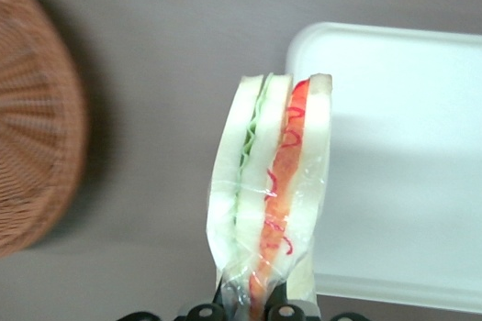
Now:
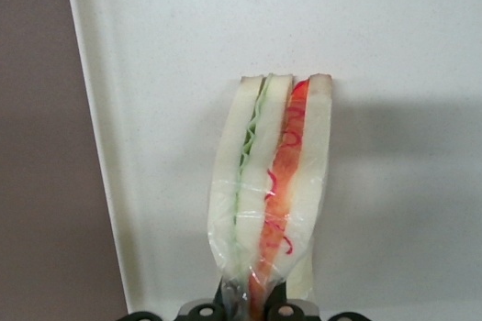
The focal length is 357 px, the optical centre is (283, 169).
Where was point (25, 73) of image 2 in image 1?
hidden
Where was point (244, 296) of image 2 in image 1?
moved
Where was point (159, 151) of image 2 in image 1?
hidden
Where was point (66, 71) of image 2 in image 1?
hidden
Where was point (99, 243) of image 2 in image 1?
hidden
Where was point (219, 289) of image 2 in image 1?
on the gripper
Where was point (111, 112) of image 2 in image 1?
hidden
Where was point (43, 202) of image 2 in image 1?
hidden
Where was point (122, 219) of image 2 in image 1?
hidden
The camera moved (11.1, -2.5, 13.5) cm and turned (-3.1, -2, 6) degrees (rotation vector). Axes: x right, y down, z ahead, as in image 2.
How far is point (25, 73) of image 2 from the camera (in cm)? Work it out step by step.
In image 1: hidden, so can't triangulate
Depth: about 20.6 cm
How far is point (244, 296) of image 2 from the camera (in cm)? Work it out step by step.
In image 1: it moved, so can't triangulate
Depth: about 12.7 cm
